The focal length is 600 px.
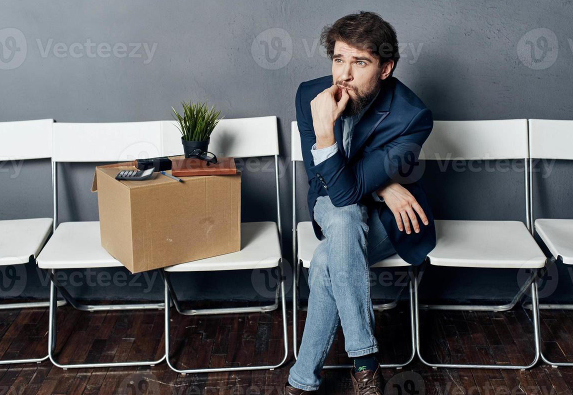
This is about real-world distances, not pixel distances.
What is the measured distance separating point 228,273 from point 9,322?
1.08 meters

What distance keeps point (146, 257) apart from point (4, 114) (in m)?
1.20

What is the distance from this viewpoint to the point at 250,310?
3.06 metres

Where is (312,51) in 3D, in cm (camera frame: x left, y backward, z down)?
(-12, -285, -69)

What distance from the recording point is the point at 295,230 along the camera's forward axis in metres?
2.88

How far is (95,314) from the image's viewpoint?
10.1 ft

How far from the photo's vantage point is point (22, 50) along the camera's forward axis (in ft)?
9.41

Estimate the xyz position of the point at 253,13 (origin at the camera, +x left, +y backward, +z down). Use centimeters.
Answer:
(16, -281, -86)

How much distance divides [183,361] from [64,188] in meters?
1.09

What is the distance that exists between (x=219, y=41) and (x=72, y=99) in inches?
30.4

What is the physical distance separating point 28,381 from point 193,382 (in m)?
0.69

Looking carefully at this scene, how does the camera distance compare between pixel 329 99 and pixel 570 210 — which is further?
pixel 570 210

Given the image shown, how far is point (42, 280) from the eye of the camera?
10.4 ft

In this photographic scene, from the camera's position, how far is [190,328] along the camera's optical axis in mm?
2943

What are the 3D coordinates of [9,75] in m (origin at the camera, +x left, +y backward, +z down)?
(1.33, -2.91, -0.59)

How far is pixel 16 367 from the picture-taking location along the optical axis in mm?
2644

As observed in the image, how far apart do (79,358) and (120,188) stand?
894 mm

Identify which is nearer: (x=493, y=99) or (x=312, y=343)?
(x=312, y=343)

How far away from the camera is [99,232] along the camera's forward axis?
108 inches

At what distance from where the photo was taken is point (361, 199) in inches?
95.1

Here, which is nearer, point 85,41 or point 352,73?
point 352,73
